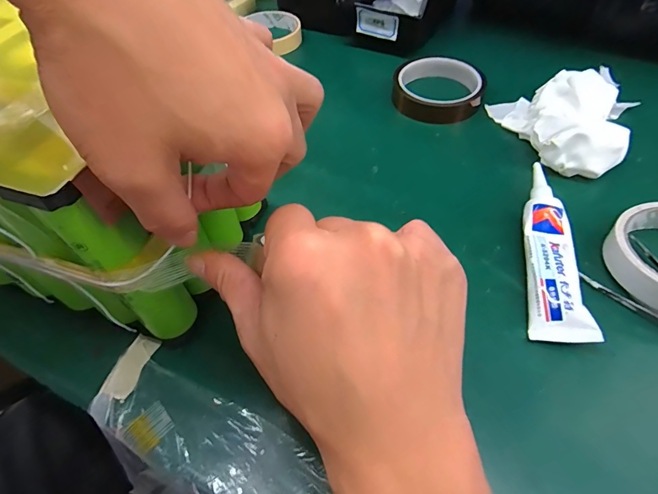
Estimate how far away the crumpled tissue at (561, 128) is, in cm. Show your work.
Edge pixels: (485, 105), (639, 104)
True span: about 13.7 cm
Apparent span = sqrt((639 - 485)^2 + (105 - 104)^2) = 154 px
Focal length: about 380 px
Distance = focal length * true span / apparent span = 380 * 13.7 / 154 = 33.8 cm
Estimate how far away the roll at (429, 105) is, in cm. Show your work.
Edge pixels: (392, 89), (485, 89)
True span: about 9.5 cm
Apparent span = 485 - 392 = 93 px
Distance = focal length * true span / apparent span = 380 * 9.5 / 93 = 38.8 cm
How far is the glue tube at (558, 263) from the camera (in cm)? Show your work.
Edge pixels: (534, 162), (588, 343)
True span: about 13.3 cm
Apparent span = sqrt((588 - 534)^2 + (343 - 162)^2) = 189 px
Distance = focal length * true span / apparent span = 380 * 13.3 / 189 = 26.7 cm
